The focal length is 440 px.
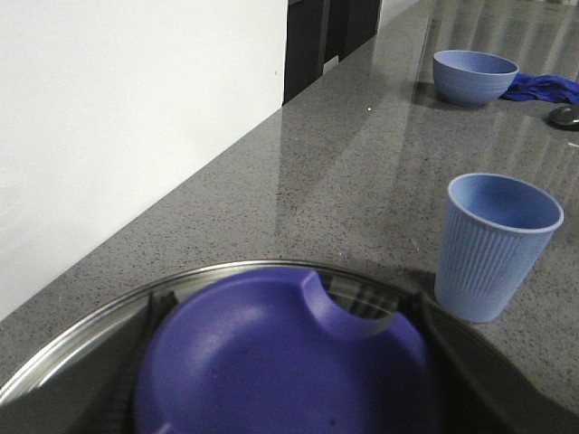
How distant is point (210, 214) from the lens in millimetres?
476

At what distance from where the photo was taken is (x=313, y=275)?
119 millimetres

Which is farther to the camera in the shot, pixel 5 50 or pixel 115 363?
pixel 5 50

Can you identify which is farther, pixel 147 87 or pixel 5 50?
pixel 147 87

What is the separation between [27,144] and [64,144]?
3.3 cm

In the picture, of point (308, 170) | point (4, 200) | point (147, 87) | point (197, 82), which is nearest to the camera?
point (4, 200)

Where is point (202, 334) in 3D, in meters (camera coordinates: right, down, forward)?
(-0.021, 0.032, 0.107)

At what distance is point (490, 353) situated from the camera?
4.03 inches

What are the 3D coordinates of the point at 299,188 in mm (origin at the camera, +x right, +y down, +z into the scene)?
(12, -13, 541)

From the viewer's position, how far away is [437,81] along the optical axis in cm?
82.8

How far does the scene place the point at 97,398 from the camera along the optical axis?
0.084m

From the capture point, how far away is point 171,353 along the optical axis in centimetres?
10.1

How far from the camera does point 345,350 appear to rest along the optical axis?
0.348 feet

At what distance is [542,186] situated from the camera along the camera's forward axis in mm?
590

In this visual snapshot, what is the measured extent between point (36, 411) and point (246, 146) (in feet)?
1.814

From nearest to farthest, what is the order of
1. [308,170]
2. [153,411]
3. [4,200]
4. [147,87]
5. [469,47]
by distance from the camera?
1. [153,411]
2. [4,200]
3. [147,87]
4. [308,170]
5. [469,47]

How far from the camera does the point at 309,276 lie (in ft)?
0.389

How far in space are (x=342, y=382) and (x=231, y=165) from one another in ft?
1.583

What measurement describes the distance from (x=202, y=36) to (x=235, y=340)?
447 mm

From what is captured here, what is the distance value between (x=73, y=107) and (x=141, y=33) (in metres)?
0.099

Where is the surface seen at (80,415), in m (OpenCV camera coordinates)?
(-0.036, 0.037, 0.078)

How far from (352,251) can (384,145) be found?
0.267 meters
